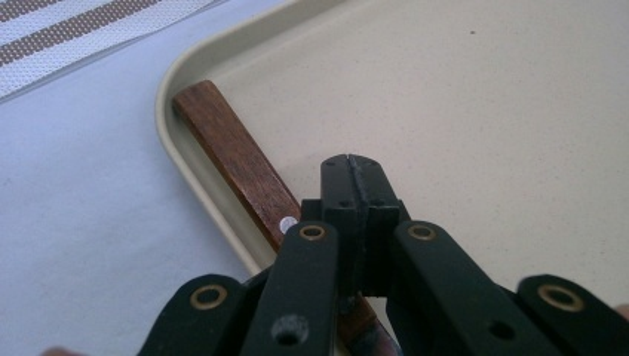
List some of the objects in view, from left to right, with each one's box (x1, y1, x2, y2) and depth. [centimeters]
1. striped woven placemat: [0, 0, 225, 101], 13.1 cm
2. beige plastic tray: [156, 0, 629, 304], 13.8 cm
3. wooden handled knife: [172, 80, 398, 355], 11.0 cm

